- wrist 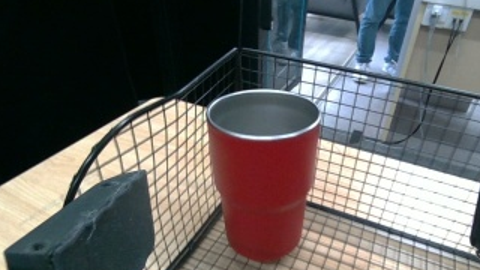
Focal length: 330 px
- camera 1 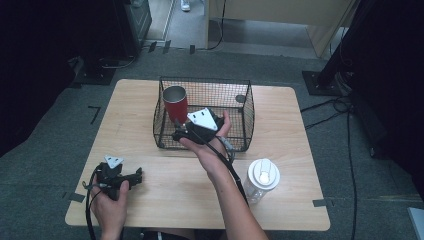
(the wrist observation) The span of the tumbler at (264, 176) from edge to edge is seven centimetres.
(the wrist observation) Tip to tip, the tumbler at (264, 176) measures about fifteen centimetres.
